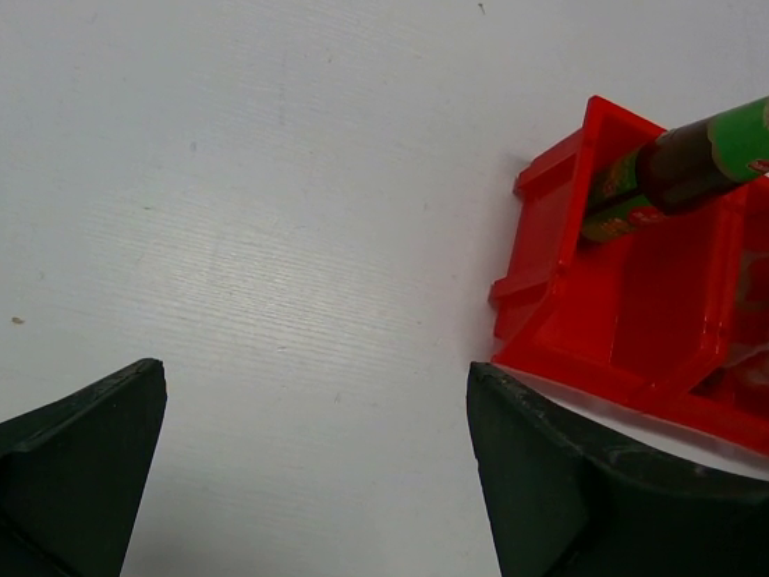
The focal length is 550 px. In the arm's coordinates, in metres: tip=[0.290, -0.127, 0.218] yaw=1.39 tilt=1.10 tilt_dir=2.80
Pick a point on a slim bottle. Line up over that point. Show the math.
Slim bottle: pixel (709, 156)
Going straight down, the gripper lands at: (229, 398)
Offset right in the image: about 0.241 m
Offset up in the image: about 0.131 m
Image right, in the arm's axes = (cos(yaw), sin(yaw)) = (cos(1.39), sin(1.39)) = (0.180, 0.984)
Image up, in the arm's axes = (-sin(yaw), cos(yaw)) = (-0.984, 0.180)
Move = offset right * image right + offset up * image up = 0.241 * (0.180, 0.984) + 0.131 * (-0.984, 0.180) = (-0.086, 0.261) m
Goal = tip + move = (0.290, -0.127) + (-0.086, 0.261) = (0.204, 0.134) m
Length of the move = sqrt((-0.086)^2 + 0.261^2) = 0.275 m
Lined up before the move (within 0.02 m)? 0.275 >= 0.02, so no
